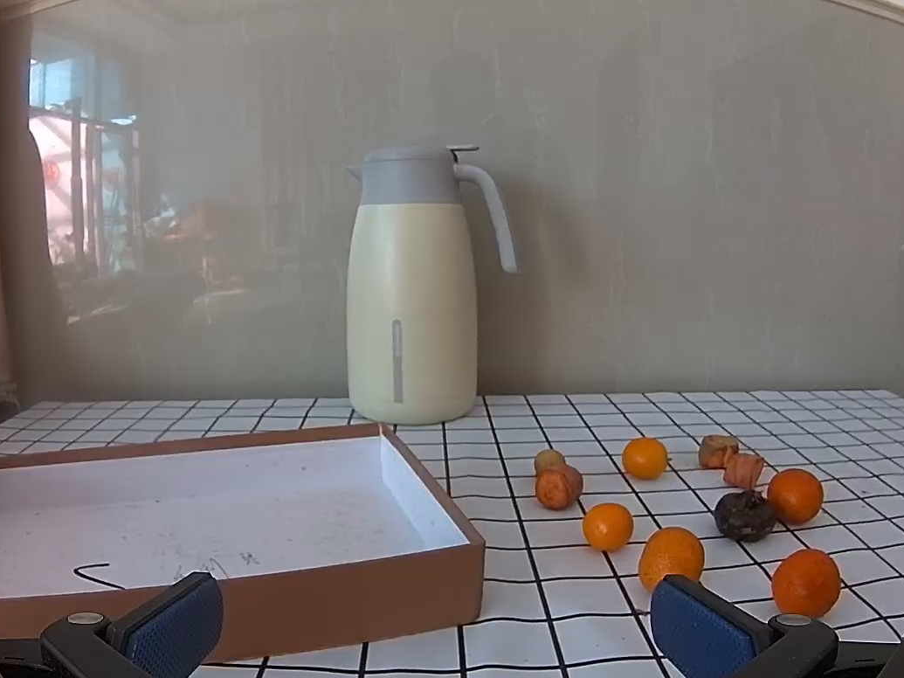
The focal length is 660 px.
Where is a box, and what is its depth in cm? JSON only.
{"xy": [330, 537], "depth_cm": 41.2}
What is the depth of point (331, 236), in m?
0.725
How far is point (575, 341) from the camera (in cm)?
75.8
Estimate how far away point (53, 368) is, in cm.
76.1
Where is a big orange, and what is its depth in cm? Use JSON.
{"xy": [674, 550], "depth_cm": 32.8}
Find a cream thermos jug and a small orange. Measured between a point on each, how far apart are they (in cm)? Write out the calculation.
Cream thermos jug: at (412, 297), depth: about 60.5 cm
Small orange: at (805, 581), depth: about 29.2 cm
Offset in the image plane: about 29.1 cm
Depth offset = 60.5 - 29.2 = 31.3 cm
Straight-line distance = sqrt(offset in the image plane^2 + depth offset^2) = sqrt(29.1^2 + 31.3^2) = 42.7 cm
